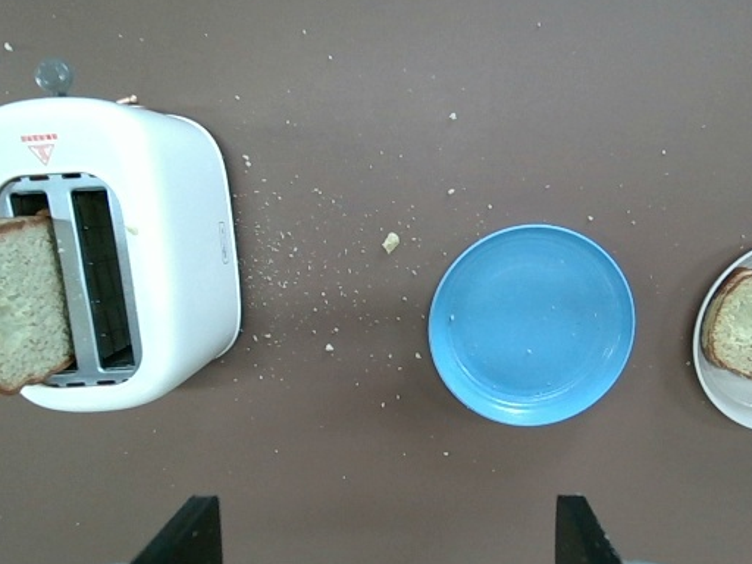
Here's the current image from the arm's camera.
Suppose a sheet of paper hides the photo's right half. Would most of the plate at (530, 322) be hidden?
Yes

Scanning sideways across the image, starting from which edge, right or left, would the toaster turn up sooner?
Left

If the robot was trying to centre the toaster, did its aim overshoot to the right?
Yes

A card covers exactly one half of the image, right or left. Which half must it be if the plate at (530, 322) is showing?
Left

